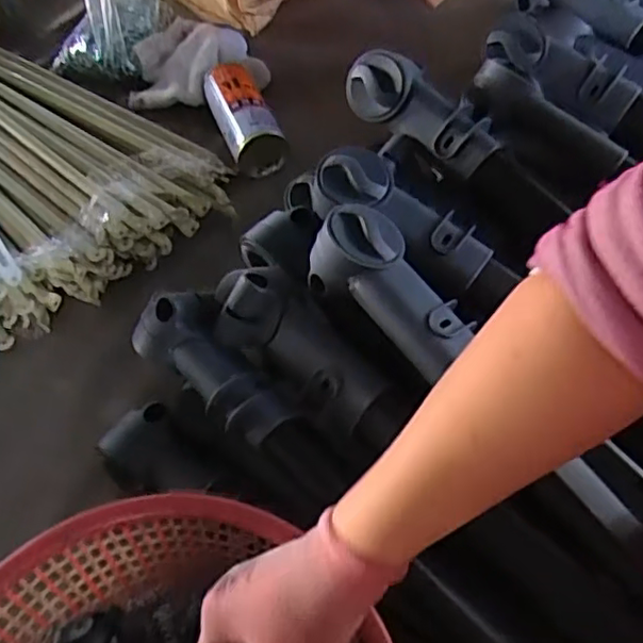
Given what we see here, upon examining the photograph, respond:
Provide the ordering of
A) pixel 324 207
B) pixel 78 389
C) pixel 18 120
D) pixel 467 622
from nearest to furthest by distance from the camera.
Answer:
pixel 467 622
pixel 324 207
pixel 78 389
pixel 18 120

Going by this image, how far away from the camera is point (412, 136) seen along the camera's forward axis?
25.20 inches

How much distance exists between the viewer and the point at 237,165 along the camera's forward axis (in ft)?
2.619

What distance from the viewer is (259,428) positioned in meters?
0.506

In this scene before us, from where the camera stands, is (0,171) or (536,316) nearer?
(536,316)

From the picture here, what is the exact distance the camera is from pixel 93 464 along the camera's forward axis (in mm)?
619

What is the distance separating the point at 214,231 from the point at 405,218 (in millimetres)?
275

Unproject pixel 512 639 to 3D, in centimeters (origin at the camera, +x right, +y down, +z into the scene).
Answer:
(12.3, 20.3, 43.2)

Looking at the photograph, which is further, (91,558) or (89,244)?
(89,244)

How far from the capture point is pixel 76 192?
2.372 ft

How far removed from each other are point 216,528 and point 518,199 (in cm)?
41.0

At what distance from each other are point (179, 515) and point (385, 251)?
24.4cm

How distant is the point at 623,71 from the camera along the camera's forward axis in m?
0.677

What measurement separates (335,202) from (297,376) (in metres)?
0.146

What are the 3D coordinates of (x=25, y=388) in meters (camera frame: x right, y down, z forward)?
(-0.288, 0.064, 0.652)

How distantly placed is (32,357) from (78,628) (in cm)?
30.8

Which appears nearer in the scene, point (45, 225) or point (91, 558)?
point (91, 558)

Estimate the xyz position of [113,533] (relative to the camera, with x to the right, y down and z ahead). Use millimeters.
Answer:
(-145, 148, 471)

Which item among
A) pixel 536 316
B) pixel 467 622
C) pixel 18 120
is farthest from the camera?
pixel 18 120

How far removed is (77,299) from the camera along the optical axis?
2.282ft

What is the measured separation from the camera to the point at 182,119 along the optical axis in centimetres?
89.8

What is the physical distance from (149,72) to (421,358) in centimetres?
63.8

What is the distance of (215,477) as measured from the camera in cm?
52.6
